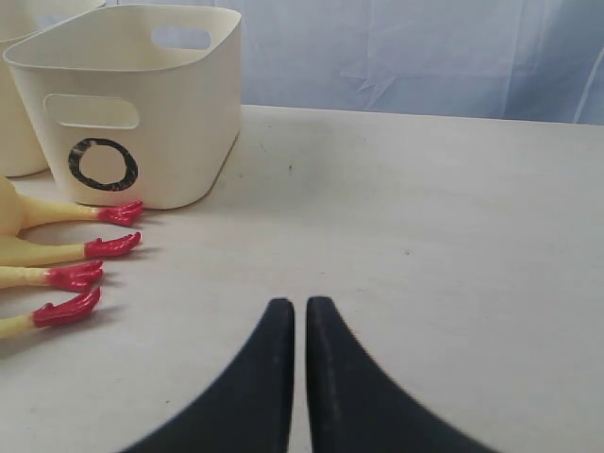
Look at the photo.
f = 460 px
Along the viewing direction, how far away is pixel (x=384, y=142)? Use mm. 588 millimeters
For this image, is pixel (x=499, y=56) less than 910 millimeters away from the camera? Yes
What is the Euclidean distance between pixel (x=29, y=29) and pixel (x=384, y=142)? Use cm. 50.3 centimeters
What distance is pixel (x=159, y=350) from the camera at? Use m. 0.321 meters
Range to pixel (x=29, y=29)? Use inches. 25.1 inches
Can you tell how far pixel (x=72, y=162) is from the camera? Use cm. 41.4 centimeters
